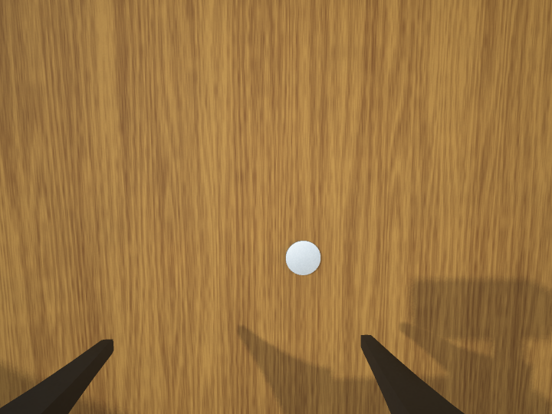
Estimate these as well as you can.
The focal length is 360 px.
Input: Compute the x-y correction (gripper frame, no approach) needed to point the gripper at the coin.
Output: right 28 mm; up 8 mm
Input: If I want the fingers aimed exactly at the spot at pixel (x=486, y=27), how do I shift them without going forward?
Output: right 120 mm; up 124 mm
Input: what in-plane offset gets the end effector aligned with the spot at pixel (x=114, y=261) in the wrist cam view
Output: left 69 mm; up 7 mm
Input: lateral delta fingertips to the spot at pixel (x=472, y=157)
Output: right 116 mm
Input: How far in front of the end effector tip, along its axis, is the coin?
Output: ~69 mm
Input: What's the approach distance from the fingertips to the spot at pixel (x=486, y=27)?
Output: ~76 mm
